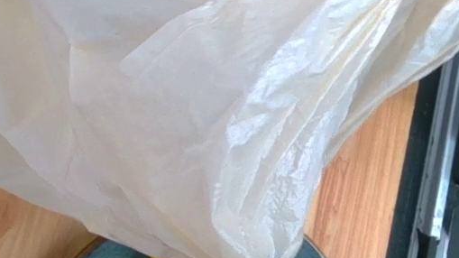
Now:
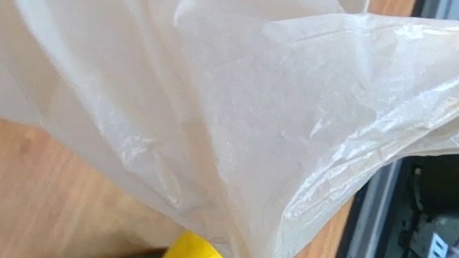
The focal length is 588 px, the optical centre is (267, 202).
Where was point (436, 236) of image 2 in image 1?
out of view
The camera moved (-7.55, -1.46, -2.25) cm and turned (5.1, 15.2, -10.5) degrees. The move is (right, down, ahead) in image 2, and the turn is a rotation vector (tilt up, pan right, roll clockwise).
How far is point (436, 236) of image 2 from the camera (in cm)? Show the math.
Match in image 1: out of view, so can't triangulate
Depth ≈ 58.7 cm
